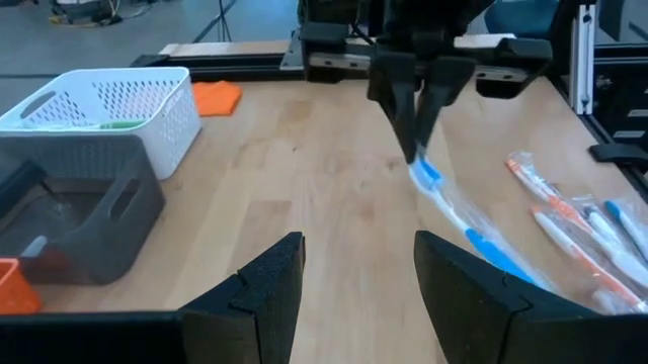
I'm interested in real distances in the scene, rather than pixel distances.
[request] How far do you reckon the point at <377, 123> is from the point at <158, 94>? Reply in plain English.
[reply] That's roughly 0.320 m.
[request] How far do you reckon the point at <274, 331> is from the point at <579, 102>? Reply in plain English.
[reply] That's roughly 0.546 m.
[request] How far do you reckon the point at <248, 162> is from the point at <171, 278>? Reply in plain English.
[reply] That's roughly 0.172 m.
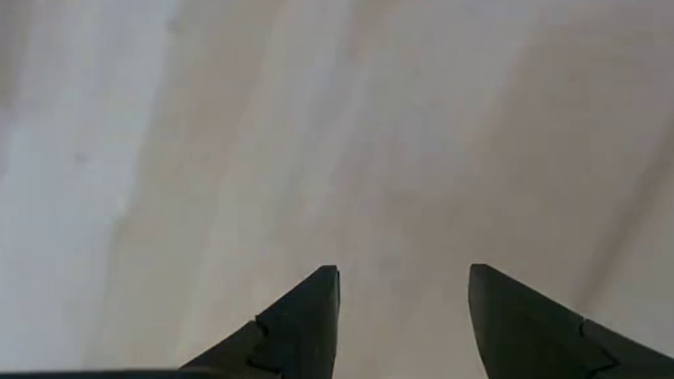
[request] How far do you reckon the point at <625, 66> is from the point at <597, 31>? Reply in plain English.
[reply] That's roughly 0.014 m.
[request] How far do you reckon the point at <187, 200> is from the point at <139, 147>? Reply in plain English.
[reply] That's roughly 0.038 m.
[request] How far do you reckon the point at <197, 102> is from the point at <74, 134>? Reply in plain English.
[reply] That's roughly 0.086 m.
